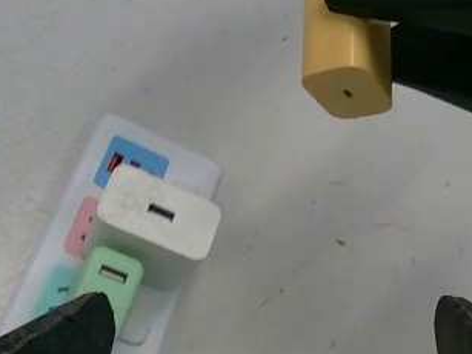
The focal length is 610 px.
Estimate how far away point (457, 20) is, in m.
0.200
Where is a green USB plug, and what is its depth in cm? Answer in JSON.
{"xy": [114, 274], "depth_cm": 27.1}
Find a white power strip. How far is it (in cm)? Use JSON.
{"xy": [122, 142], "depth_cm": 34.3}
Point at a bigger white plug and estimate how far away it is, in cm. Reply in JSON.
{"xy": [152, 220], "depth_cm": 27.6}
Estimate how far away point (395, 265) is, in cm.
44.4
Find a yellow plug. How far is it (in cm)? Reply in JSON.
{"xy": [346, 74], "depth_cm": 22.2}
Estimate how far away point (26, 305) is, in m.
0.292
